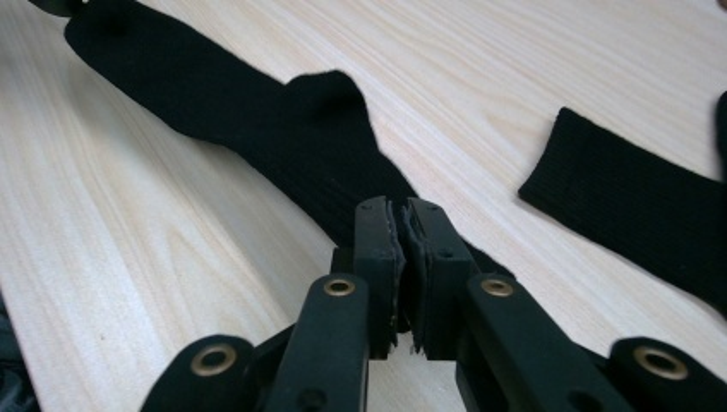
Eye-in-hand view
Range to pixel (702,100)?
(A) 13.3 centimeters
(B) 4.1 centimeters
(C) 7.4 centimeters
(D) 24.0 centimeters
(D) 24.0 centimeters
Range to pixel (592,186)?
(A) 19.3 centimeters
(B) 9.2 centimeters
(A) 19.3 centimeters
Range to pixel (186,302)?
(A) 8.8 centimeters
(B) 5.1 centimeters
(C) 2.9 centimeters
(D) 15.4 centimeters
(D) 15.4 centimeters
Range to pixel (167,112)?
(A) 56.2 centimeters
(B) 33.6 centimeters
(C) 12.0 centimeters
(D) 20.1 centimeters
(D) 20.1 centimeters
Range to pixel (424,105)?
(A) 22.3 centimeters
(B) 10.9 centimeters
(A) 22.3 centimeters
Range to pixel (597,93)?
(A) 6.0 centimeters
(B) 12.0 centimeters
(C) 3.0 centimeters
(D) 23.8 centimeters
(D) 23.8 centimeters
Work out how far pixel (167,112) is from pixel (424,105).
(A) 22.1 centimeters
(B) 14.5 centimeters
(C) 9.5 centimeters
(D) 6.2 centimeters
(B) 14.5 centimeters
